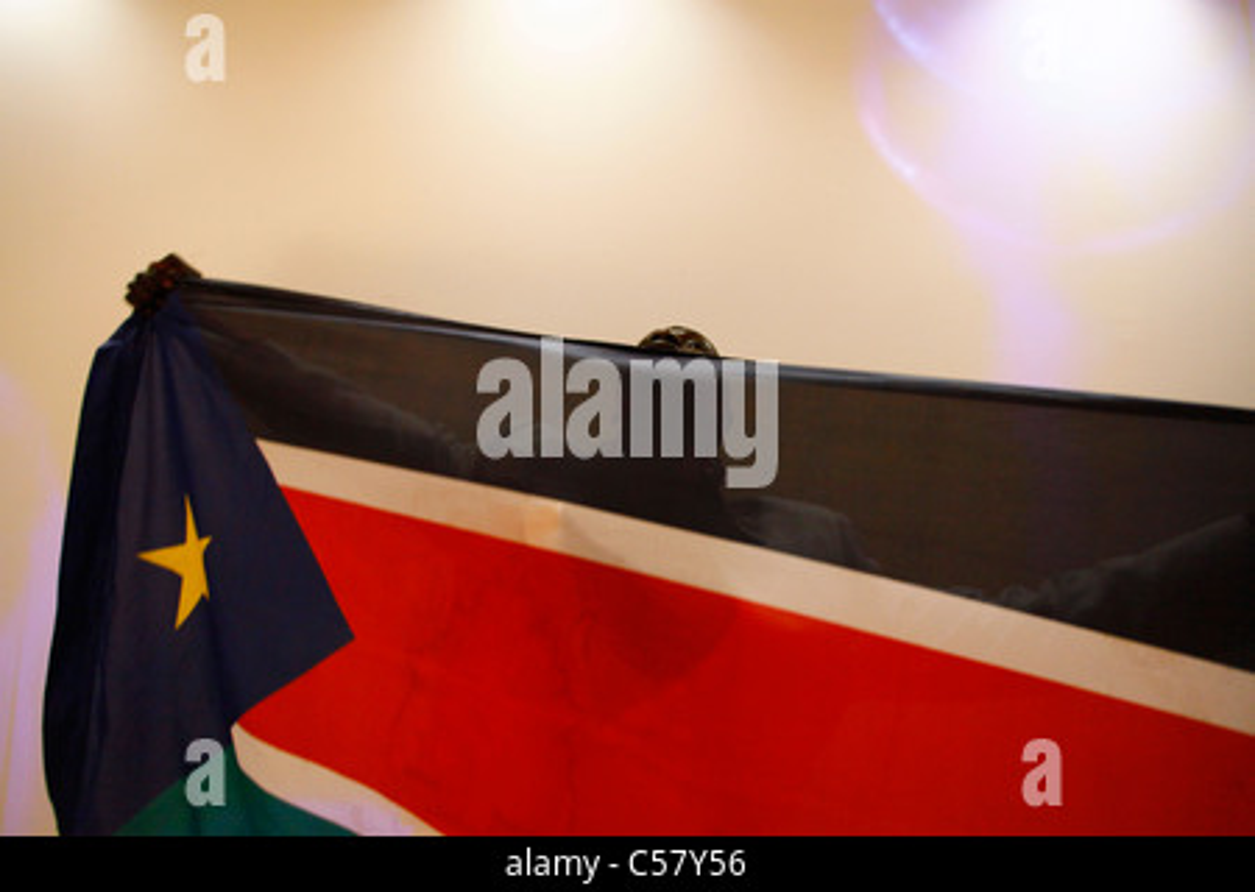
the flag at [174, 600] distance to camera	5 ft
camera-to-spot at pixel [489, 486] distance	5 ft
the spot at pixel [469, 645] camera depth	5 ft
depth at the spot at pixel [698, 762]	5 ft
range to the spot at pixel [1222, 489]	5 ft
